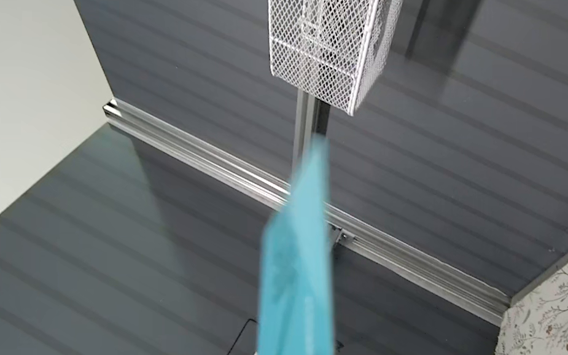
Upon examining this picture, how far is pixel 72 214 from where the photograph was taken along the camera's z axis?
34.97 inches

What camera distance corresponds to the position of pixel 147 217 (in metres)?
0.885

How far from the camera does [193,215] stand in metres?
0.887

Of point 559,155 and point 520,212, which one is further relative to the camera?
point 520,212

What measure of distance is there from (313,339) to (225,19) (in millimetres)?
620

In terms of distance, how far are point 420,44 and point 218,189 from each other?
0.551 meters

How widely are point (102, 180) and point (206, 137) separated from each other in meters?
0.214

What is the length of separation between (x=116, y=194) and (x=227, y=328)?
1.130ft

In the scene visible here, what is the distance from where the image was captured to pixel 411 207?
73.3cm

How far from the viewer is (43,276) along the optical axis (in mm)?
825

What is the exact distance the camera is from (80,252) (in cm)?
84.8

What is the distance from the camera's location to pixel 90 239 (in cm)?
86.2

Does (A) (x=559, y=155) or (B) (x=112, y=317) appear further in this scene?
(B) (x=112, y=317)

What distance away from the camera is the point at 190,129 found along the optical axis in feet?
3.054

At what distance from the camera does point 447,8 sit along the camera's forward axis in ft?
1.441

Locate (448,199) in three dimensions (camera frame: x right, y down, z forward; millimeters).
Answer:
(280, 36, 664)

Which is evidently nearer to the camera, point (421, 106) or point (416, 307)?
point (421, 106)

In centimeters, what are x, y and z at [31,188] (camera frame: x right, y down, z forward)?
(-46.4, 1.8, 91.5)

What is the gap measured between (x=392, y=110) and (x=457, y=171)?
0.138m

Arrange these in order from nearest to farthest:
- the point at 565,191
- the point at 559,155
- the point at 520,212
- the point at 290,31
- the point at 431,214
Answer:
the point at 290,31 < the point at 559,155 < the point at 565,191 < the point at 520,212 < the point at 431,214

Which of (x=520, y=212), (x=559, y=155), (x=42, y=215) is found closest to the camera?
(x=559, y=155)

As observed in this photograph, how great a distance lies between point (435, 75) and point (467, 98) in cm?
5.2

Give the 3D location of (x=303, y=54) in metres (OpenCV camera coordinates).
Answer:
(0.025, -0.127, 0.458)
